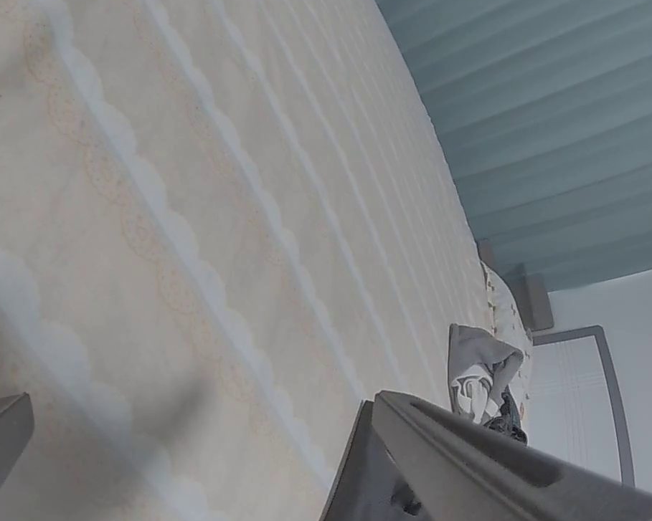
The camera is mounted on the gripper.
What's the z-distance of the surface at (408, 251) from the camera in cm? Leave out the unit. 50.6
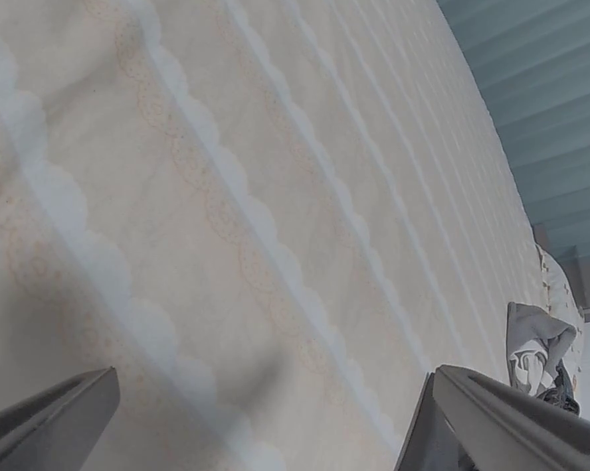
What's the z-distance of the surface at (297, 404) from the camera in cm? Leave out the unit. 16.4
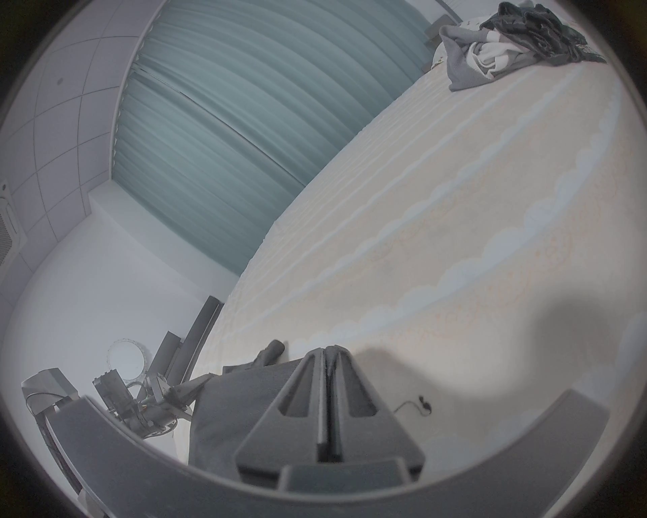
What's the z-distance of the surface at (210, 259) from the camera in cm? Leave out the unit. 210.2
